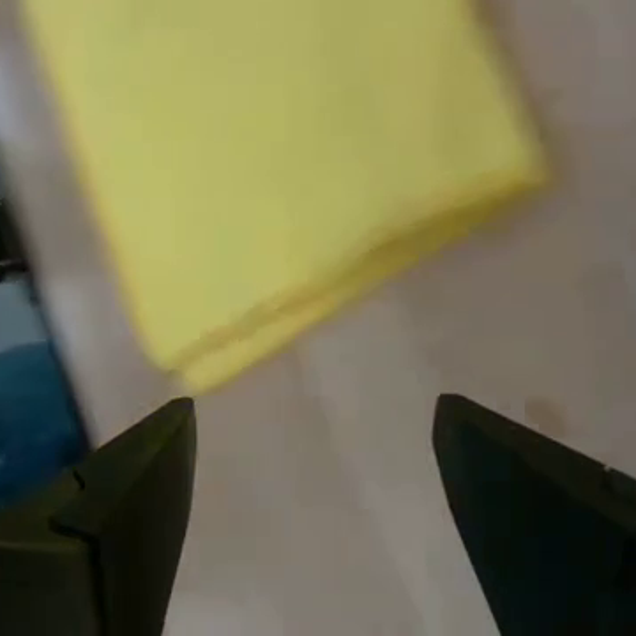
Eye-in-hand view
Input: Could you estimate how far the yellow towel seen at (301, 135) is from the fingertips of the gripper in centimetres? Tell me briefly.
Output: I estimate 11.8 centimetres.
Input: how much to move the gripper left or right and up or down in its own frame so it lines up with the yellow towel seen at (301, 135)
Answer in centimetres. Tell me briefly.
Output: The gripper should go 0.4 centimetres right and 4.7 centimetres up.
